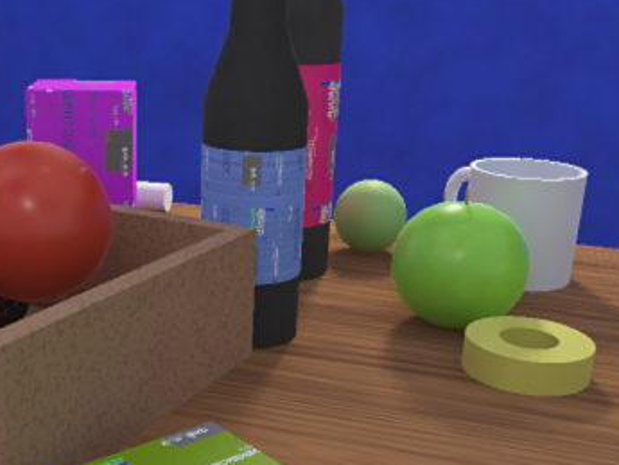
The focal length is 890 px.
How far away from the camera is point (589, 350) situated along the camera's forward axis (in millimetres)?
494

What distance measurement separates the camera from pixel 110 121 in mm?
630

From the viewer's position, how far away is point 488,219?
0.544 meters

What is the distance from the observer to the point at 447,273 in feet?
1.742

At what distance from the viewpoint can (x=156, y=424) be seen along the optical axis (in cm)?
41.9

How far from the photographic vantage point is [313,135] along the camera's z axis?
2.023 feet

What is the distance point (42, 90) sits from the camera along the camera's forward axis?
0.618 meters

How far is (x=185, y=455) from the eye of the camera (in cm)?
35.5

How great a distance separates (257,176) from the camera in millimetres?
490
